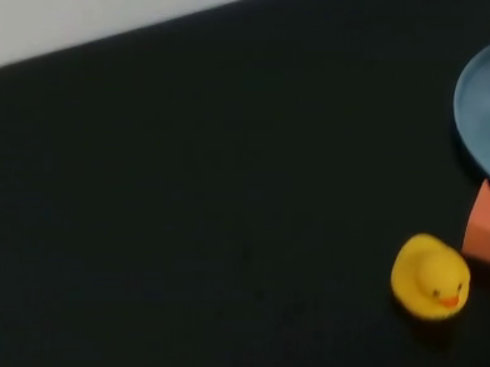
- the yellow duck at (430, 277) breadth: 4.9 centimeters
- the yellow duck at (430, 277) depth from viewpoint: 45.2 centimeters
